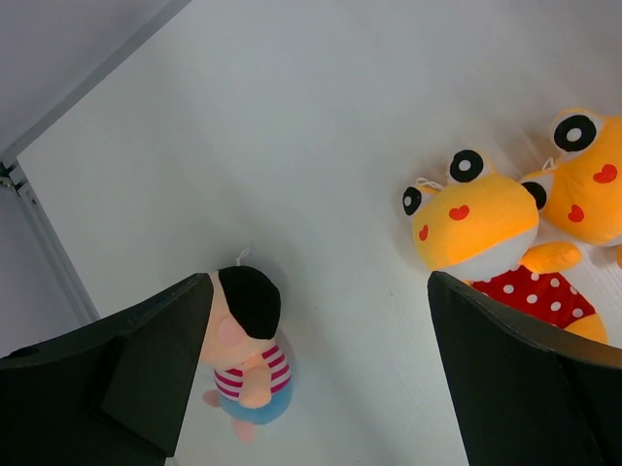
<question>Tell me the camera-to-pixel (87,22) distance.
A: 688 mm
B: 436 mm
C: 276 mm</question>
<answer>B: 436 mm</answer>
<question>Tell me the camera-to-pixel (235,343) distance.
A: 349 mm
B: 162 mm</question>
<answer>A: 349 mm</answer>
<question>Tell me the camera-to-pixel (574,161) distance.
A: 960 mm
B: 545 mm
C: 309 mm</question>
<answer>C: 309 mm</answer>
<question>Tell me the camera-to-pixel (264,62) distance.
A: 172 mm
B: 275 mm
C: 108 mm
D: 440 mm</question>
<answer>D: 440 mm</answer>
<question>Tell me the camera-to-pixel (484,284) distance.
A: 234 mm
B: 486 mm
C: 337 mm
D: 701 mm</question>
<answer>C: 337 mm</answer>
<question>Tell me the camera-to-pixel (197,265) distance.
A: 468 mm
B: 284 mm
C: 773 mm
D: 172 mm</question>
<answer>A: 468 mm</answer>
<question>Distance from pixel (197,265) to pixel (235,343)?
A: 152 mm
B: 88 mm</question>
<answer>A: 152 mm</answer>
